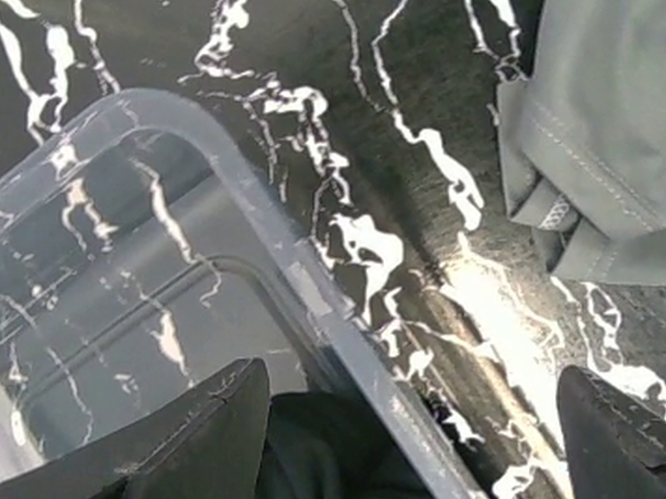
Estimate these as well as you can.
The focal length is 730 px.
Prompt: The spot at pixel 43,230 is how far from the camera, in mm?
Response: 419

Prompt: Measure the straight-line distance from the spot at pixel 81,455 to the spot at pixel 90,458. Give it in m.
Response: 0.002

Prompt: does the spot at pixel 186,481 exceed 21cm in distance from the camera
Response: No.

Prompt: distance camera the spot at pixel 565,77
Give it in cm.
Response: 29.1

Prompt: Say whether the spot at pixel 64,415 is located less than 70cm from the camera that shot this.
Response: Yes.

